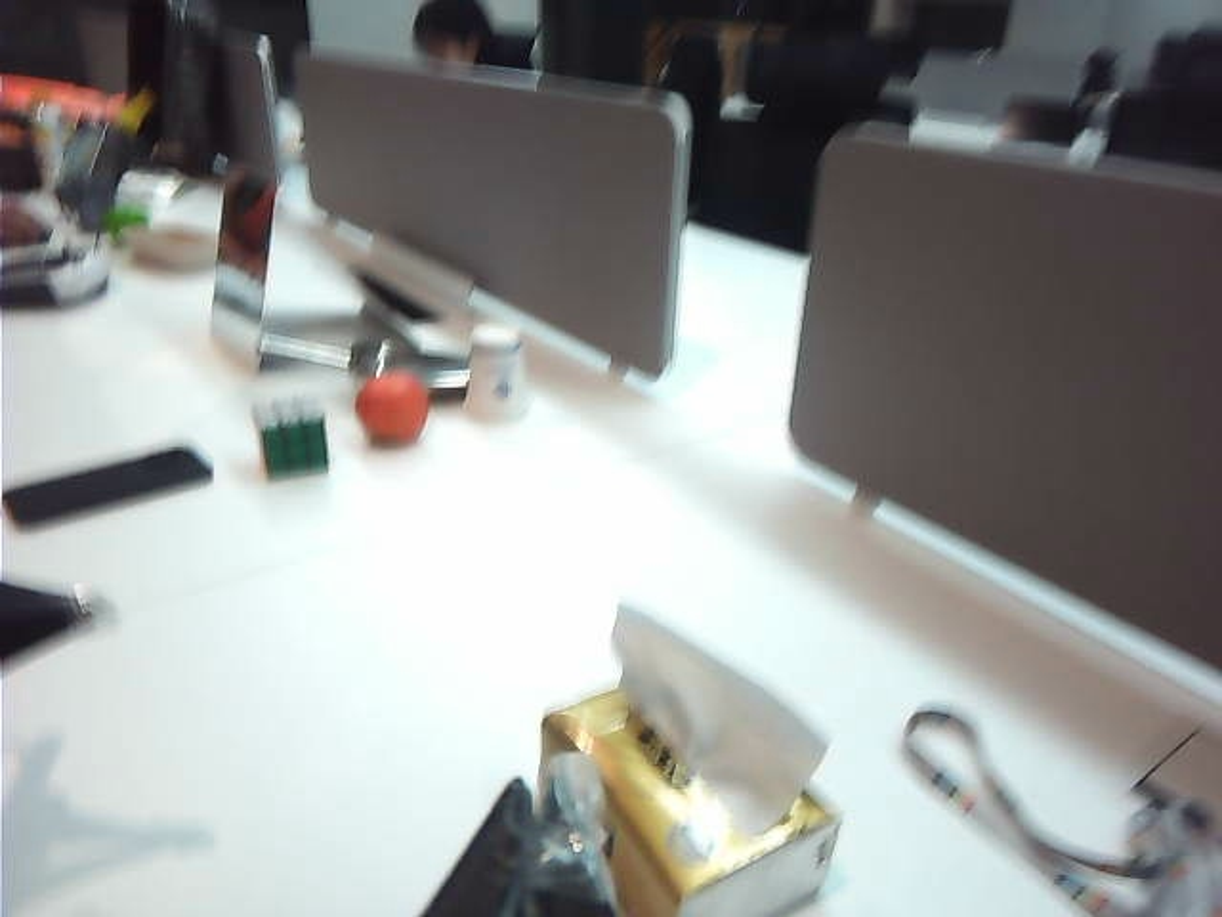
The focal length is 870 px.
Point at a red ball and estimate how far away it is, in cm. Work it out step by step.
Pixel: (392, 402)
Edge pixels: (356, 406), (428, 406)
Size in pixels = 428 - 356 = 72 px
Real size ≈ 7.2 cm
Depth = focal length * real size / size in pixels = 870 * 7.2 / 72 = 87.0 cm
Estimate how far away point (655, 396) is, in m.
1.073
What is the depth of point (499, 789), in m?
0.510
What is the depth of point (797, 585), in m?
0.721
